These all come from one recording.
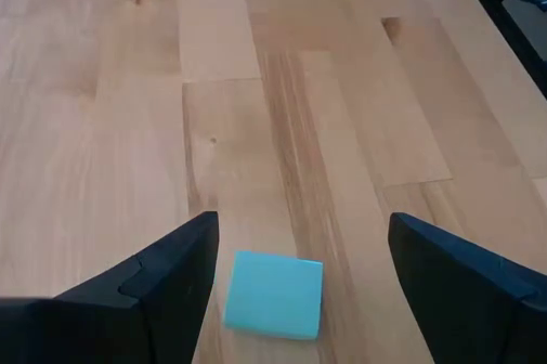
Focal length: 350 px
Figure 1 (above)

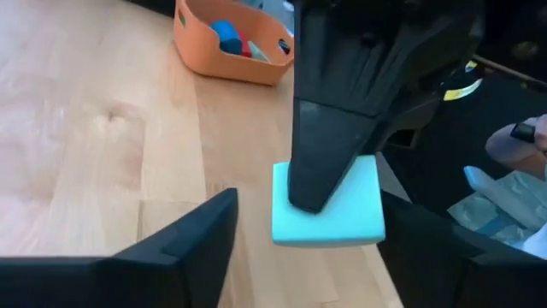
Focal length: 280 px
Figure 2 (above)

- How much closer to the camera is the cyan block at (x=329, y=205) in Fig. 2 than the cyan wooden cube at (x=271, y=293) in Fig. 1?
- 43 mm
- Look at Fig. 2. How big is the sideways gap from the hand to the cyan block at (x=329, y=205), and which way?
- right 8 mm
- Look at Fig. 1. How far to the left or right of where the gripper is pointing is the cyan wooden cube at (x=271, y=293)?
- left 10 mm
